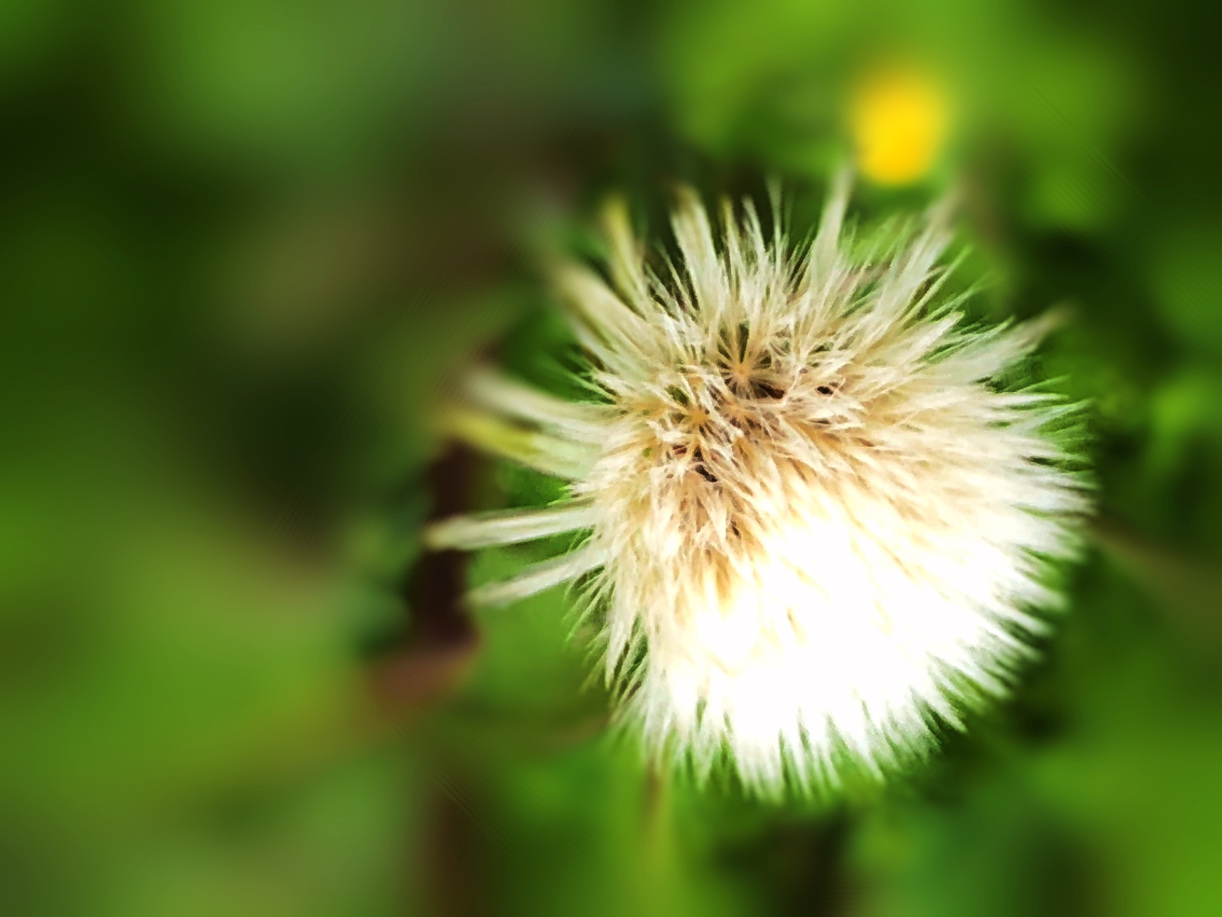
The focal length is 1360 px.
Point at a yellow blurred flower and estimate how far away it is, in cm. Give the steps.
Position in the image: (898, 125)
Opposite edges: (891, 184), (904, 68)
Size in pixels = sqrt((904 - 891)^2 + (184 - 68)^2) = 117 px
Physical size: about 1.1 cm
Depth = focal length * physical size / size in pixels = 1360 * 1.1 / 117 = 12.8 cm
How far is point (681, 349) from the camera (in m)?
0.101
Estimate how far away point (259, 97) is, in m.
0.134
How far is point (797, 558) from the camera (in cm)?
9.4
